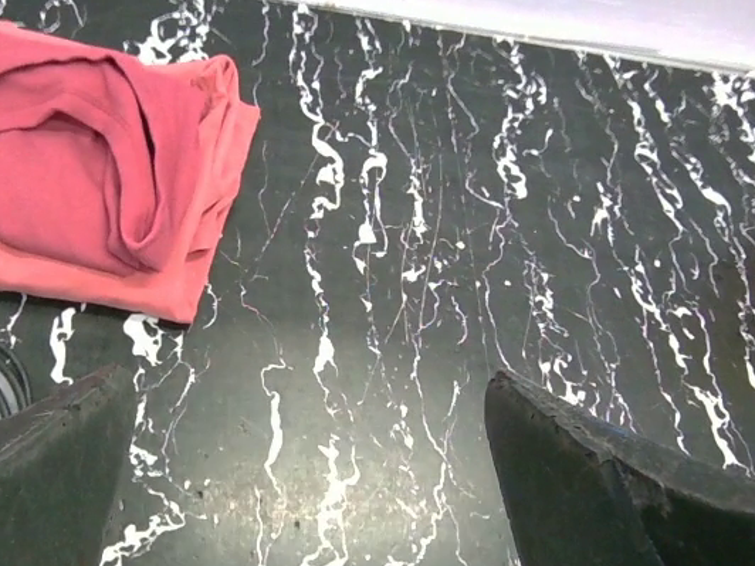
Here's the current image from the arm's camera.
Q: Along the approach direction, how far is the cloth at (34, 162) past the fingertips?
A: about 24.9 cm
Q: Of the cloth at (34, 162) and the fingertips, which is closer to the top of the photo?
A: the cloth at (34, 162)
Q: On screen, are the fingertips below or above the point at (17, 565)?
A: above
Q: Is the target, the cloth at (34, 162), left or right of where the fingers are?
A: left
